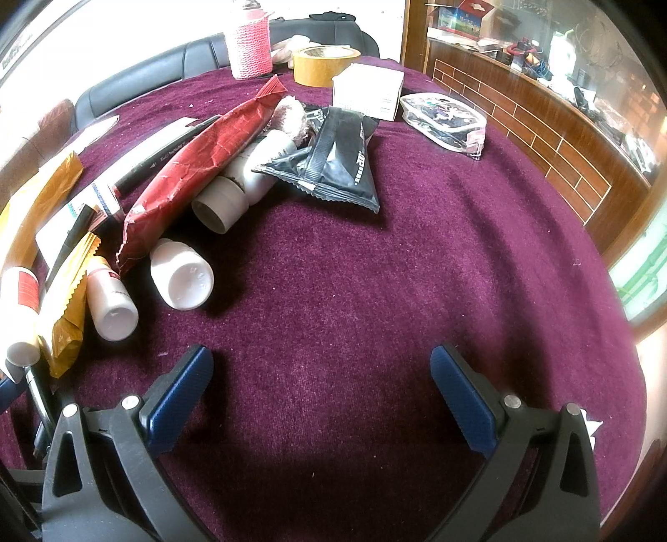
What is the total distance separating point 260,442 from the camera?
0.089 metres

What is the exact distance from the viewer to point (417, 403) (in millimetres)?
96

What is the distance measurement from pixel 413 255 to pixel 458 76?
1103 millimetres

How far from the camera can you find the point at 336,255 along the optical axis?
13.9 cm

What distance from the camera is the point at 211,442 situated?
87 mm

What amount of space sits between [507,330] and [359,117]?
170mm

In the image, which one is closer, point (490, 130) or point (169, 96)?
point (490, 130)

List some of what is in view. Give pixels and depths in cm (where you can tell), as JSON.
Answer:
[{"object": "black sachet", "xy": [338, 163], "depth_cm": 13.4}, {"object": "white box", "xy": [369, 90], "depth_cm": 21.2}, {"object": "red packet", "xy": [200, 167], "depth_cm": 11.0}, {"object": "clear pouch", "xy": [444, 117]}]

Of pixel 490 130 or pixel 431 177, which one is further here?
pixel 490 130

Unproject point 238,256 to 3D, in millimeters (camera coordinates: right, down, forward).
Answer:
(-46, -10, 139)

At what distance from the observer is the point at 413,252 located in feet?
0.459

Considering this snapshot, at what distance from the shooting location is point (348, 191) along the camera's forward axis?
0.133m

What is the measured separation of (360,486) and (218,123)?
0.200m

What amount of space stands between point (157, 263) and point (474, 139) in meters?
0.269

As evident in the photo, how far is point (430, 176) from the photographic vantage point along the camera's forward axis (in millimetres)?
180

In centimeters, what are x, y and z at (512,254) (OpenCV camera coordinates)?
(12.6, -1.3, 13.4)

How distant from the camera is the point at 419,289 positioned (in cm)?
12.7

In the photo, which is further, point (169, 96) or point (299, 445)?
point (169, 96)
